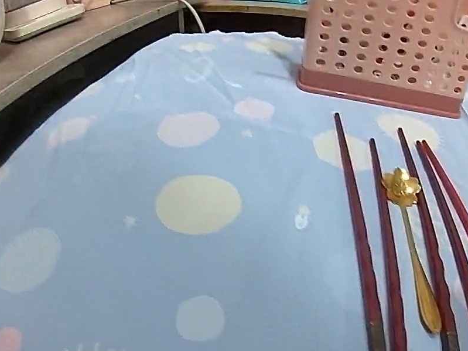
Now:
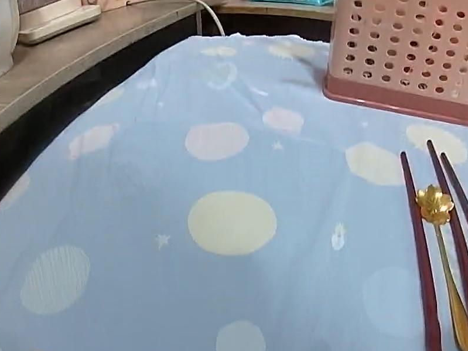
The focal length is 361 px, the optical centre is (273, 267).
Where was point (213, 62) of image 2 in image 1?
[191, 57]
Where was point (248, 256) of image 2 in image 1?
[212, 236]
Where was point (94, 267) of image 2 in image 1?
[65, 247]
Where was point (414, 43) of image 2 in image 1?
[386, 34]
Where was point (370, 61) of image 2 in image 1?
[342, 53]
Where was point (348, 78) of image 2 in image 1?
[321, 69]
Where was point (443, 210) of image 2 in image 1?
[409, 192]
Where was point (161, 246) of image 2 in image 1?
[129, 227]
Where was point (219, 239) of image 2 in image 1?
[185, 220]
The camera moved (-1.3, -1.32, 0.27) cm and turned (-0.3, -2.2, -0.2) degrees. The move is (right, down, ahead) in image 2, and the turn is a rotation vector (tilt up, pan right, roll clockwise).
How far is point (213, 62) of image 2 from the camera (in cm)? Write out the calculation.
In image 1: (191, 57)
Lens distortion: too large to triangulate
Depth ≈ 36.5 cm
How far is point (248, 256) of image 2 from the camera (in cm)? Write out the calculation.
In image 1: (212, 236)
Lens distortion: small
Without the rotation = (212, 236) rotated by (0.3, 2.2, 0.2) degrees = (226, 234)
Shift in x = 226 - 248 = -22 px
Pixels from centre = 226 - 273 = -47 px
Depth = (focal length · move right - pixels from centre · move ahead) / shift = (361 · (-1.3) - (-47) · 0.27) / (-22) = (-469.3 - (-12.69)) / (-22) = -456.61 / (-22) = 20.8 cm
